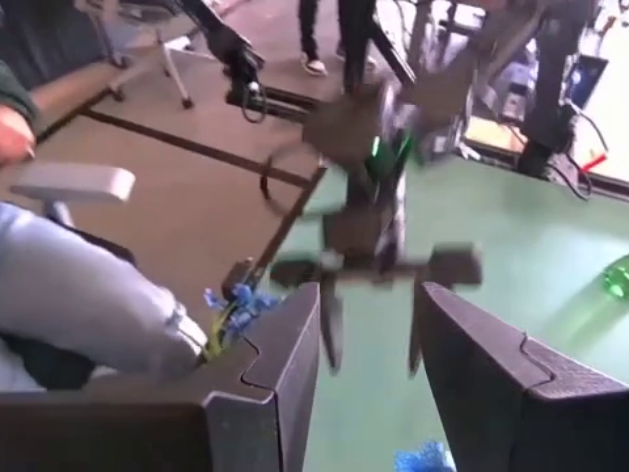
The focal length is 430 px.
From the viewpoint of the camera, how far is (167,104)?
2.518 m

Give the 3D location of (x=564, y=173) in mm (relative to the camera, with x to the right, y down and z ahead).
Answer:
(467, -116, 763)

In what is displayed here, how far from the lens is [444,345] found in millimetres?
87

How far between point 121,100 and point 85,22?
509mm

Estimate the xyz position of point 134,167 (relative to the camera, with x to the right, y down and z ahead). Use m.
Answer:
(-0.884, -0.339, 2.143)

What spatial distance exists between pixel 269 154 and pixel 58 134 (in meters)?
1.121

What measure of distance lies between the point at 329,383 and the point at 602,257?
505mm

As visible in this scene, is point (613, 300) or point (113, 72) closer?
point (613, 300)

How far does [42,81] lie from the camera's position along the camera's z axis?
2.493m

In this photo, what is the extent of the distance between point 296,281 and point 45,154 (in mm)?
2283

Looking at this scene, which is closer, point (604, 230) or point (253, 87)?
point (604, 230)

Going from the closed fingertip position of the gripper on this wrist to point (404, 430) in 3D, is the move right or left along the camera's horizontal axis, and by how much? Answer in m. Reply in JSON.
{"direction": "right", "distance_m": 0.090}

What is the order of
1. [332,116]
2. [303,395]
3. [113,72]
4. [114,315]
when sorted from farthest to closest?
1. [113,72]
2. [114,315]
3. [332,116]
4. [303,395]

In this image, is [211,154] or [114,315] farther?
[211,154]

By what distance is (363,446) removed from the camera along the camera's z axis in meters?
0.487

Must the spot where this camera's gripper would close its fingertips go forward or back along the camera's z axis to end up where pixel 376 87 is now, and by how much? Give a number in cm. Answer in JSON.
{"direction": "forward", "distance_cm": 23.8}

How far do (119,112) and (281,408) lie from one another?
8.966 ft

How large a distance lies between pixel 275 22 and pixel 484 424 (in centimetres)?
354.9

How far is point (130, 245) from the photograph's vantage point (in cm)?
181.1

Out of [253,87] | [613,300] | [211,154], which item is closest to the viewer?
[613,300]

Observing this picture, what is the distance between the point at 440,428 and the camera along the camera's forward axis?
0.500 metres

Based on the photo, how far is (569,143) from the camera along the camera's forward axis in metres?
0.718

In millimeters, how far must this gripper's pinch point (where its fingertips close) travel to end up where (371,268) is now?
258

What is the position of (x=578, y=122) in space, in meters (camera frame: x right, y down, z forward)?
(0.484, -0.207, 0.744)

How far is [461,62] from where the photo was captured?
1.355ft

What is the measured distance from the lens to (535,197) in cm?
77.2

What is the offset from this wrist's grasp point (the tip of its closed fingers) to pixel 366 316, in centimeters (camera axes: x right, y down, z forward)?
(5.7, 9.6, 49.1)
